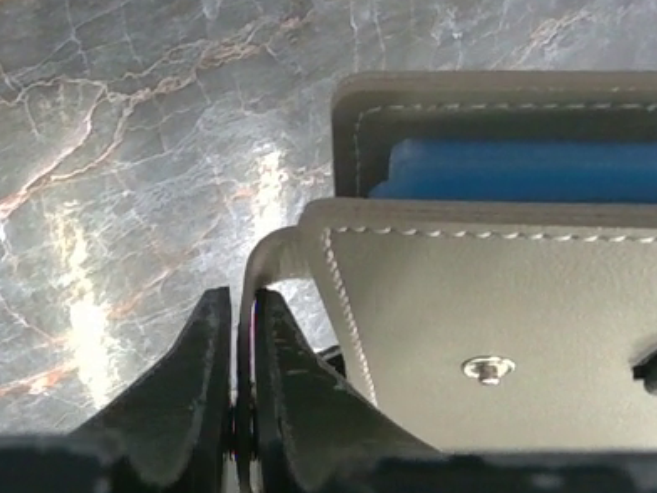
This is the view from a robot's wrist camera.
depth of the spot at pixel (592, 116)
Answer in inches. That's 3.6 inches.
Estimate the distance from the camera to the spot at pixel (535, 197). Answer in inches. Around 3.7 inches.
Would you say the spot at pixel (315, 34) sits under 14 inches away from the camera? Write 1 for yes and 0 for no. 1
